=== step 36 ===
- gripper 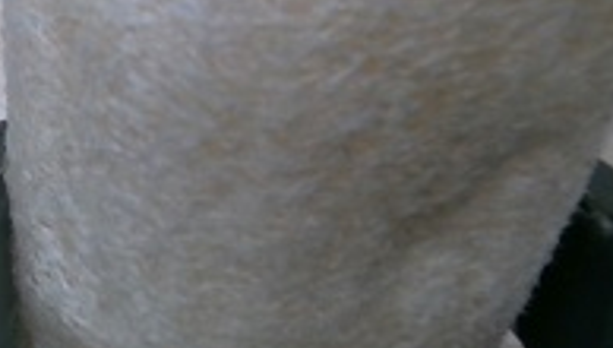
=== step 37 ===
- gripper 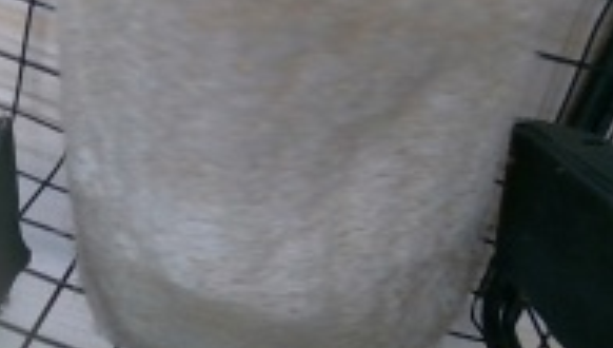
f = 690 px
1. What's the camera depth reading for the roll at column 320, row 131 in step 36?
Roughly 5.3 cm.
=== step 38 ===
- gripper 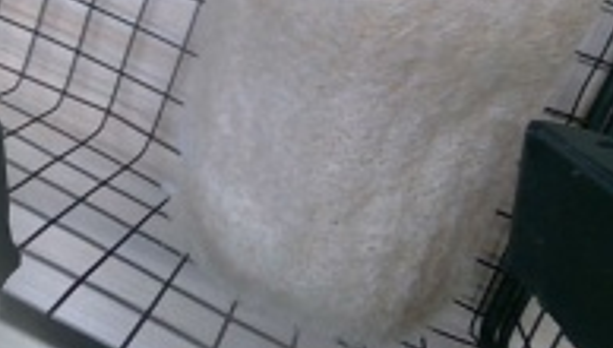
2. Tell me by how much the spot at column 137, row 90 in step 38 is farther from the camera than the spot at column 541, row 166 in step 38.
7.9 cm more distance.
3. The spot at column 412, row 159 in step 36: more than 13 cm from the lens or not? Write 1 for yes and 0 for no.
0
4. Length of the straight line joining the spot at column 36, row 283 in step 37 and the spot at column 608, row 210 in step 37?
About 12.3 cm.
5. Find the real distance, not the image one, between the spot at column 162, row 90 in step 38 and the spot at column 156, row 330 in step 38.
Looks like 6.6 cm.
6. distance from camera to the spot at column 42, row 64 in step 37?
The spot at column 42, row 64 in step 37 sits about 13.6 cm away.
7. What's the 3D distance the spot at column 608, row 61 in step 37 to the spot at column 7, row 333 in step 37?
Roughly 14.3 cm in a straight line.
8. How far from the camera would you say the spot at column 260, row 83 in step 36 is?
I'd estimate 5.1 cm.
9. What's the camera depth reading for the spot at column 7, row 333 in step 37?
16.2 cm or so.
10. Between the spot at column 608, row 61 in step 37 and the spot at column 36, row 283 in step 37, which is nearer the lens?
Should be the spot at column 608, row 61 in step 37.
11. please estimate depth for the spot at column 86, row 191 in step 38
About 18.2 cm.
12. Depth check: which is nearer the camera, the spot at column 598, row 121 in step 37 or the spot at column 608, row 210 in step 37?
The closer one is the spot at column 608, row 210 in step 37.
